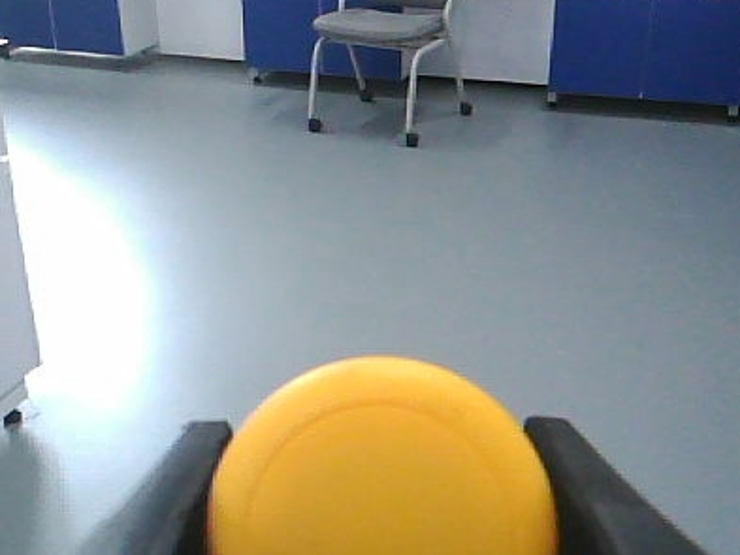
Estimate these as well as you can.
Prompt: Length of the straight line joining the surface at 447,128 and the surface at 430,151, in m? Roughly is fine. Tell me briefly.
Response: I get 0.3 meters.

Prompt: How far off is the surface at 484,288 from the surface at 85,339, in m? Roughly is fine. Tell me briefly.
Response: They're about 1.1 meters apart.

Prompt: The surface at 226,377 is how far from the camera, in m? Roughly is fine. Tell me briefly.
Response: Approximately 2.2 meters.

